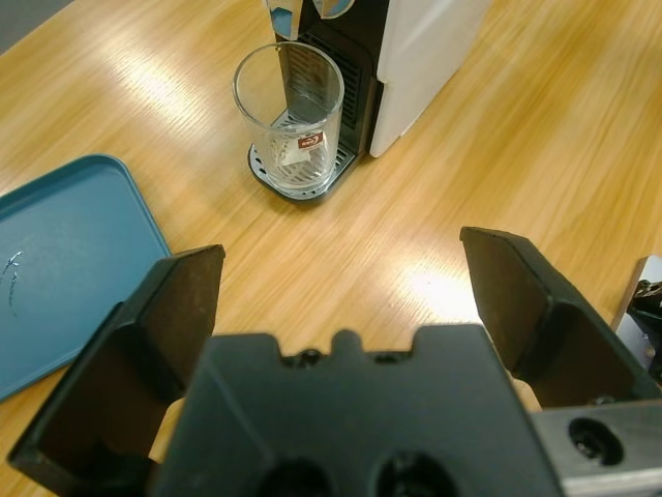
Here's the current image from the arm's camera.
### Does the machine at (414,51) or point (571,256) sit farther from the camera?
Point (571,256).

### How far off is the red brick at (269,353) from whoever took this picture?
Not visible.

